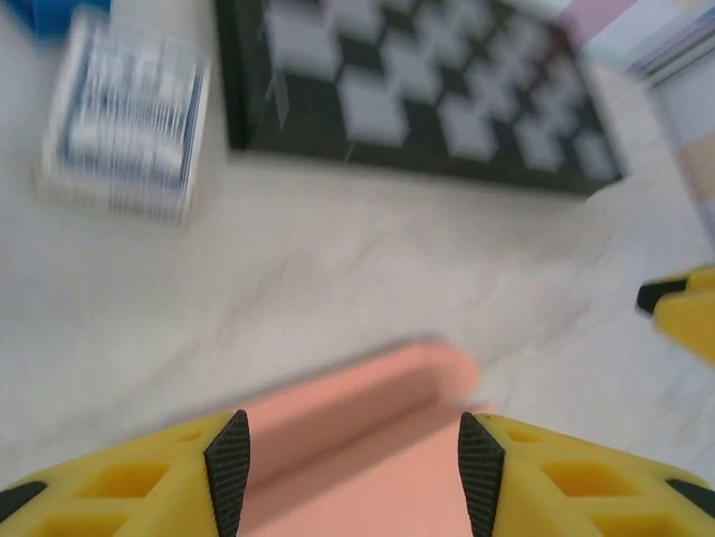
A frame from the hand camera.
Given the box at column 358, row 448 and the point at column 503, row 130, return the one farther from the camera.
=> the point at column 503, row 130
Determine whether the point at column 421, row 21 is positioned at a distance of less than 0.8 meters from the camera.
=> yes
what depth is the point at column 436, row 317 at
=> around 0.290 meters
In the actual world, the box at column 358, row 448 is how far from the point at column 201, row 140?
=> around 0.186 meters
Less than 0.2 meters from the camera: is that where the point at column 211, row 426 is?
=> yes
